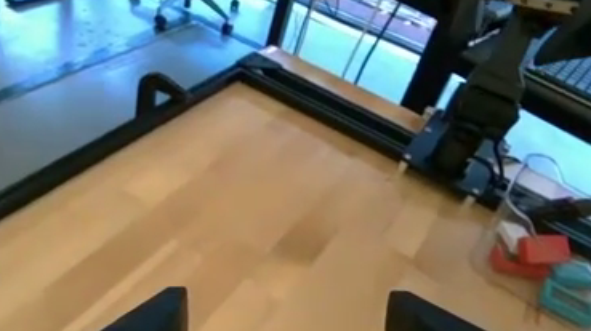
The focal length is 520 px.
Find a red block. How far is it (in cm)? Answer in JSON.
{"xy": [543, 250], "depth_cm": 64.7}
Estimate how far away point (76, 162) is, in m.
0.621
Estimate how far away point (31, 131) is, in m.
2.015
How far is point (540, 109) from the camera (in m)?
0.957
